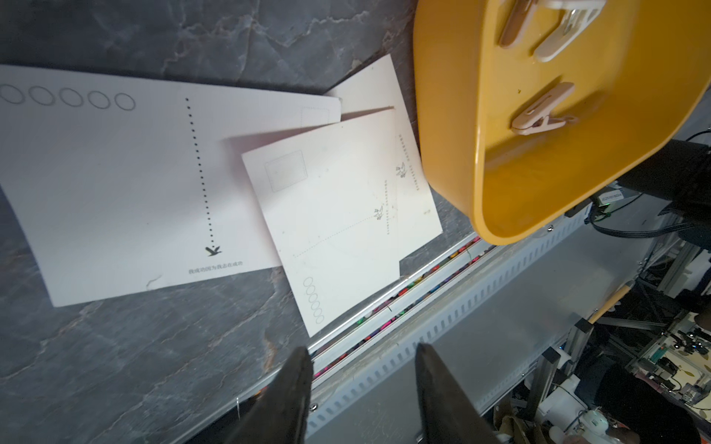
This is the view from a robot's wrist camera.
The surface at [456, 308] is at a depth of 31.3 centimetres.
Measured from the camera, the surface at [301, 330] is 21.1 centimetres away.
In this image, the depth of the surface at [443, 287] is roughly 28.7 centimetres.
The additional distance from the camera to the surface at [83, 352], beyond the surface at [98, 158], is 3.3 centimetres.
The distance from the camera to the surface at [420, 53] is 13.4 centimetres.
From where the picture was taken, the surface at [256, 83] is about 12.2 centimetres away.
